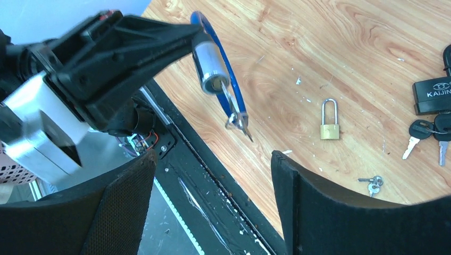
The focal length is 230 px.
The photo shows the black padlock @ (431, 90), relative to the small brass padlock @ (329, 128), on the right.
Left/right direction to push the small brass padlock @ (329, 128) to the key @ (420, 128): right.
